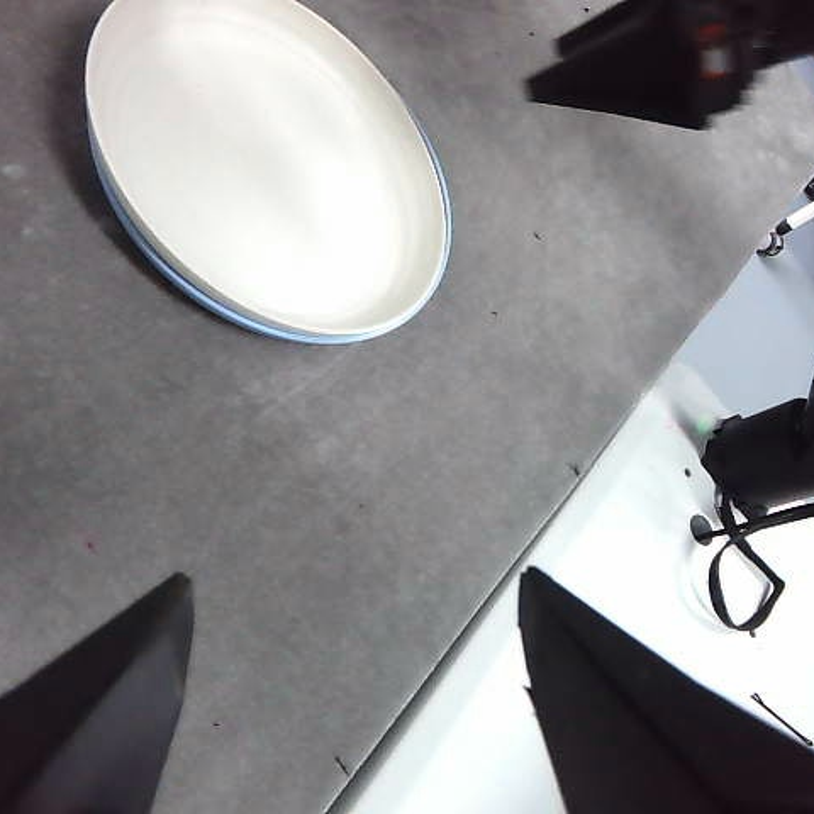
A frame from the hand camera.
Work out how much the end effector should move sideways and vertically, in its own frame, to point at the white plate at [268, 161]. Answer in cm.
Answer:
Left: 5.0 cm and up: 5.0 cm.
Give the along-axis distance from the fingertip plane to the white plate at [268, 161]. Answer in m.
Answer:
Approx. 0.331 m.
